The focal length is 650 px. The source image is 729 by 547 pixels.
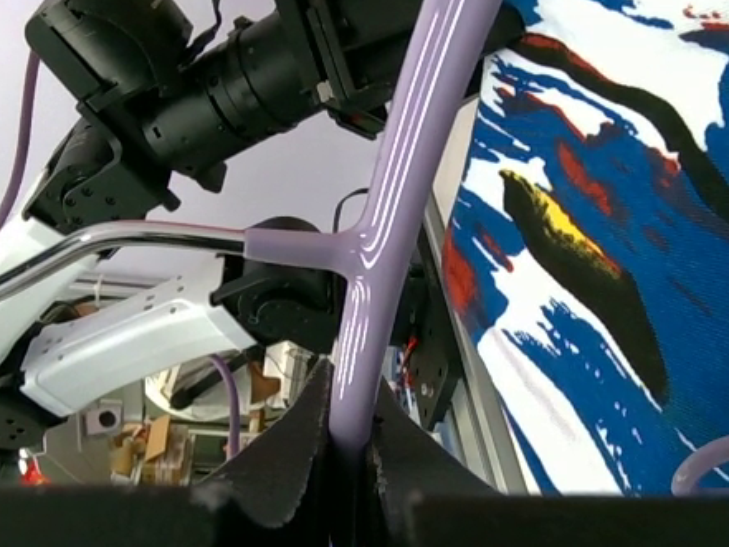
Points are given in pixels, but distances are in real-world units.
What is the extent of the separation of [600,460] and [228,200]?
651 millimetres

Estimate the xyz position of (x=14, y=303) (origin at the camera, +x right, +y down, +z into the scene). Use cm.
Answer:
(-24.7, 2.1, 45.0)

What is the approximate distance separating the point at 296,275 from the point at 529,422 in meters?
0.231

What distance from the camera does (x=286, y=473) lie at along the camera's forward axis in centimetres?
8.4

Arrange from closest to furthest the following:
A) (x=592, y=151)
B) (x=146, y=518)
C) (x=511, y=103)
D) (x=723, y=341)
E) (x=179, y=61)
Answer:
(x=146, y=518)
(x=723, y=341)
(x=592, y=151)
(x=511, y=103)
(x=179, y=61)

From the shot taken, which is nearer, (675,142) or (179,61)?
(675,142)

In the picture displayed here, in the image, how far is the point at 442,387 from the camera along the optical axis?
0.413 m

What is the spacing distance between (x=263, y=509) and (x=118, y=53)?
32.4 centimetres

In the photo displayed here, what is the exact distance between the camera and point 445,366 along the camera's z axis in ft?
1.348

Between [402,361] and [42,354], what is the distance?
284 millimetres

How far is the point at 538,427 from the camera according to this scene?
0.237 m

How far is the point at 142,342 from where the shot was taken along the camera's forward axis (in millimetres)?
481

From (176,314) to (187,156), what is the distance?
0.132 m

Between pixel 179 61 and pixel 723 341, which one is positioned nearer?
pixel 723 341

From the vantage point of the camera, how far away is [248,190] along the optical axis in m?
0.785

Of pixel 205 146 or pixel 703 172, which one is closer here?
pixel 703 172

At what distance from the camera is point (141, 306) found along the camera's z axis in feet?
1.590

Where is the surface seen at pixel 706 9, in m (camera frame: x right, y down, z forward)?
(0.085, -0.066, 0.163)

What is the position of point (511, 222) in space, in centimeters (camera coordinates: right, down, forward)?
(6.6, -2.3, 29.1)

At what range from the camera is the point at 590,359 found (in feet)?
0.706

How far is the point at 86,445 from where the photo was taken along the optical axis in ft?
2.790

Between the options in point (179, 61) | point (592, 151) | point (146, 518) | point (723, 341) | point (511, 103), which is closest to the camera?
point (146, 518)

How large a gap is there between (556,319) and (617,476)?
0.213 feet
